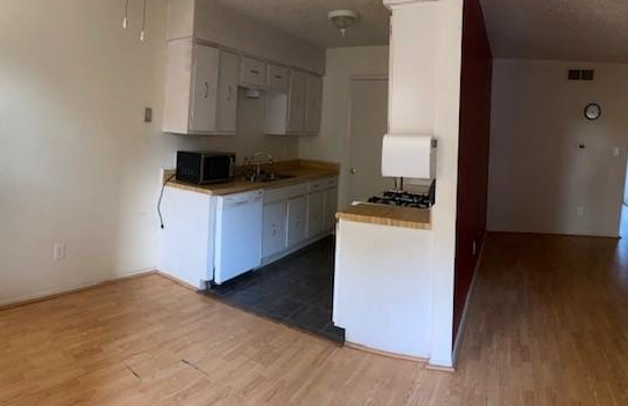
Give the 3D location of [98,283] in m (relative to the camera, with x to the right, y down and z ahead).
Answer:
(-1.75, 0.66, 3.76)

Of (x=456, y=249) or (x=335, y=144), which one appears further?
(x=335, y=144)

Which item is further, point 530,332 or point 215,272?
point 215,272

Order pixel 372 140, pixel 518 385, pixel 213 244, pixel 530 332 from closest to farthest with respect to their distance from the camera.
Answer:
pixel 518 385
pixel 530 332
pixel 213 244
pixel 372 140

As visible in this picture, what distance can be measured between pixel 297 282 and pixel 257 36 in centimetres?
240

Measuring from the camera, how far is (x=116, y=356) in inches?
104

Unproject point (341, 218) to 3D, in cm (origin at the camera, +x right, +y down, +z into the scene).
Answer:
(17, 9, 289)

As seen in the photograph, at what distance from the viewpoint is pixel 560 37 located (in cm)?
484

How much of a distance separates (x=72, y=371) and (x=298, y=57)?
13.0 feet

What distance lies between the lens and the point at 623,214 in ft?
28.6

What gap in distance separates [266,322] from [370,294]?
0.83 m

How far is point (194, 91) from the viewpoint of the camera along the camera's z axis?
12.8 ft

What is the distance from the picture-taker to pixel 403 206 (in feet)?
10.4

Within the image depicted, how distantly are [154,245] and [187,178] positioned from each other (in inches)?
27.4

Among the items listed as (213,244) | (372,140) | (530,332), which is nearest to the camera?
(530,332)

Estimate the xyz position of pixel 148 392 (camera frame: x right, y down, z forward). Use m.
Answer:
(-0.83, 0.95, 2.31)

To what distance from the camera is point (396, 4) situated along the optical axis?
263 centimetres

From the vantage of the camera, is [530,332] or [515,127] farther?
[515,127]

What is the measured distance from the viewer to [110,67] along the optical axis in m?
3.66

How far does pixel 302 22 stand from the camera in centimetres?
457

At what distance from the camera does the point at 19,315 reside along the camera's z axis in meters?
3.13

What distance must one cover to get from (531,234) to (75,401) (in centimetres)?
600

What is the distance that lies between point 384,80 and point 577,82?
277 cm
